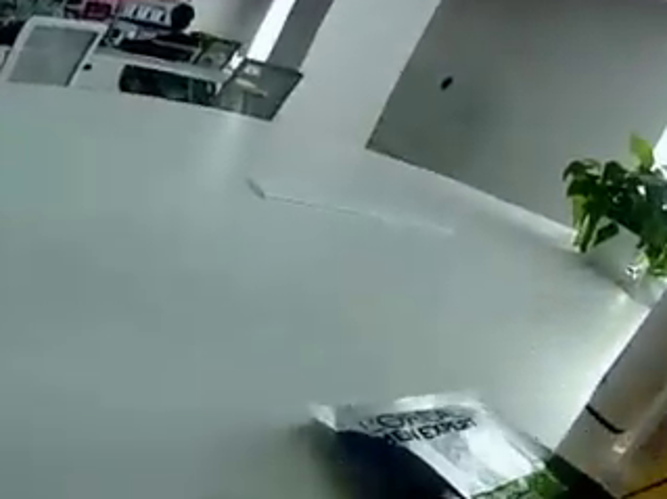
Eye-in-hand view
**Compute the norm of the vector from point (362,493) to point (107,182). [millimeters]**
326 millimeters or so.

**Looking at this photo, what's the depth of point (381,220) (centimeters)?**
Around 51.2 centimeters.

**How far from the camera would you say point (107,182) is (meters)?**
Looks like 0.344 meters.

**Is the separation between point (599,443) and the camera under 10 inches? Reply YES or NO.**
YES

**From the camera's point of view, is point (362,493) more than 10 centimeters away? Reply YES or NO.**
YES

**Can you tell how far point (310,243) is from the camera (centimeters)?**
Approximately 36.1 centimeters.

